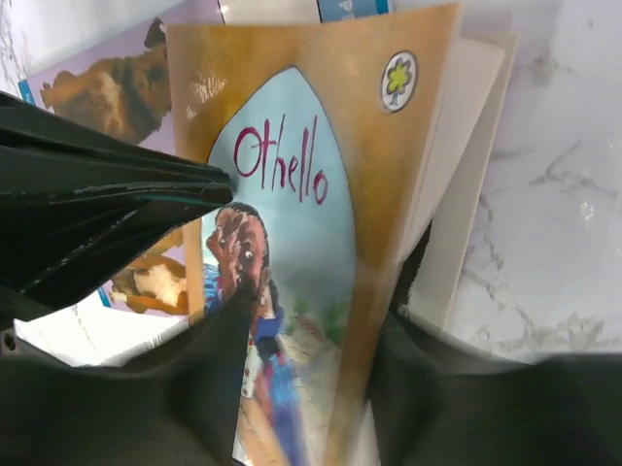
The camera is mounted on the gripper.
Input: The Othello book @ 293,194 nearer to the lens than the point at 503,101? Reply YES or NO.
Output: NO.
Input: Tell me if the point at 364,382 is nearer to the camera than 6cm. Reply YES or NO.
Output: NO.
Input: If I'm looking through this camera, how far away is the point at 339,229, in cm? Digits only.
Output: 12.1
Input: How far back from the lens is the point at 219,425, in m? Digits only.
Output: 0.095
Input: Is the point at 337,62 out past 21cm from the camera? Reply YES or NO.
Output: NO.
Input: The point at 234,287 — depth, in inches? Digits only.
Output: 6.6
